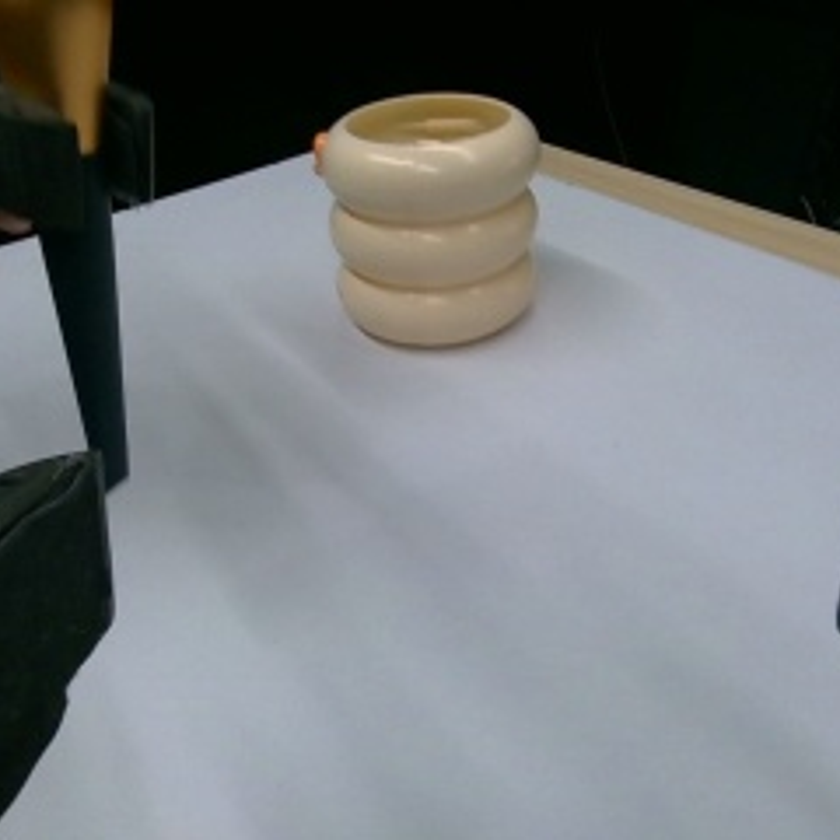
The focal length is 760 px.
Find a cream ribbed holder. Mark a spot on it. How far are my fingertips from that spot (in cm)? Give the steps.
Where the fingertips would meet: at (458, 464), depth ≈ 11.2 cm
Cream ribbed holder: at (428, 155), depth ≈ 31.7 cm
Forward = object depth − fingertip depth = 31.7 − 11.2 = 20.5 cm
Right of the fingertips ≈ 0.4 cm
Down from the fingertips ≈ -11.7 cm
Straight-line distance = √(forward² + right² + down²) = √(20.5² + 0.4² + (-11.7)²) = 23.6 cm
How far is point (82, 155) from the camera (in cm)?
17.1
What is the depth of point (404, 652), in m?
0.24
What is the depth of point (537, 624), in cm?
24.6
